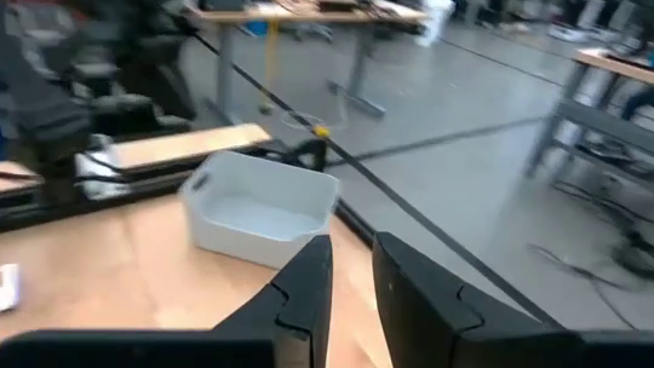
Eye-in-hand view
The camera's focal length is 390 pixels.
Ranking the point at (138, 316) and the point at (346, 143) by distance from the camera, which comes out farther? Answer: The point at (346, 143).
which of the point at (296, 72) and the point at (221, 97) does the camera see from farther away Answer: The point at (296, 72).
Give me the depth of the point at (520, 91). Answer: 4.3 m.
Tell me the distance from the viewpoint to the point at (598, 111). Answer: 2.5 m.
Under 6 m from the camera, the point at (350, 134)? Answer: Yep.
